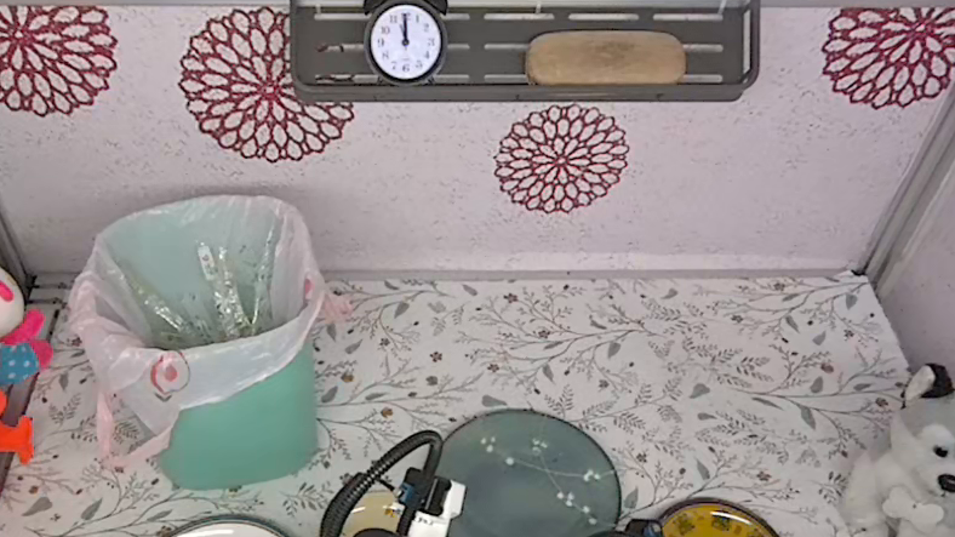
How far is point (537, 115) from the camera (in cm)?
110.2
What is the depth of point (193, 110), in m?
1.08
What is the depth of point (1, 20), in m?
0.99
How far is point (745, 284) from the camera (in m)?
1.24
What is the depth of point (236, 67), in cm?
103.9
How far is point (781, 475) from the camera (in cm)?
104.2
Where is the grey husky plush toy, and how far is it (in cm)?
(948, 457), 85.0 cm
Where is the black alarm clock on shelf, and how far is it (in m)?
(406, 12), 0.907 m
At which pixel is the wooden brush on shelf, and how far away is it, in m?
(553, 60), 0.923 m
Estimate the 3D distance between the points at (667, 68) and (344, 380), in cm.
51.4
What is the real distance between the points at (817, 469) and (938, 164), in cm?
41.4
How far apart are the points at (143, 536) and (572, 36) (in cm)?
70.1
